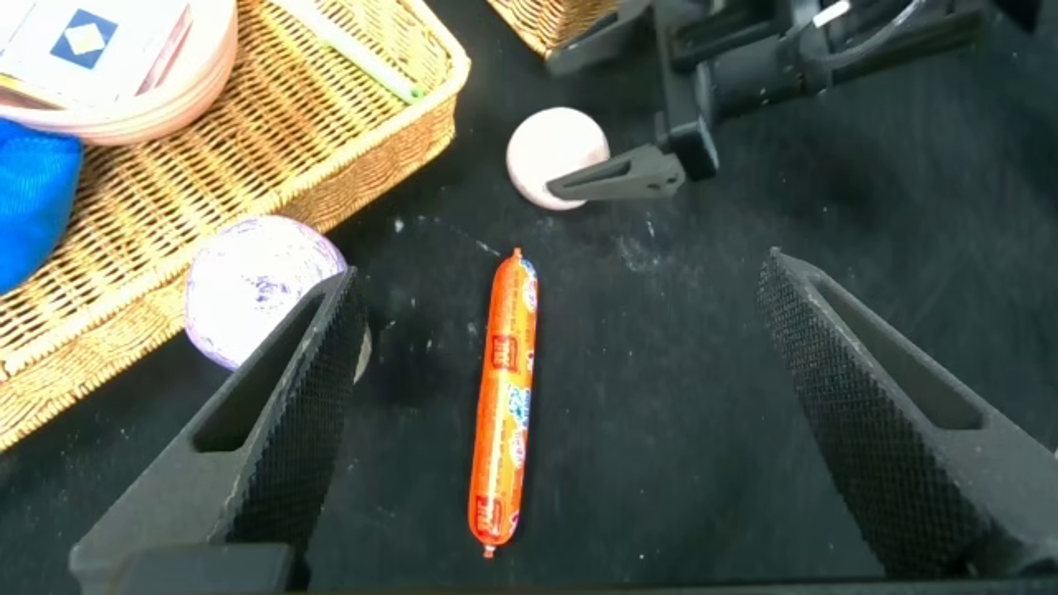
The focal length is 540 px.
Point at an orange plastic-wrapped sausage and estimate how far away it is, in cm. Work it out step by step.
Position in the image: (498, 473)
Edges: (489, 558), (520, 250)
Apparent size = √((520 - 489)² + (558 - 250)²) = 310 px
Physical size ≈ 17.7 cm
Distance = focal length · physical size / apparent size = 540 · 17.7 / 310 = 30.8 cm
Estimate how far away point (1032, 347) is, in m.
0.44
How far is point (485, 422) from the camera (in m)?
0.30
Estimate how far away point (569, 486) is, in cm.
32.1
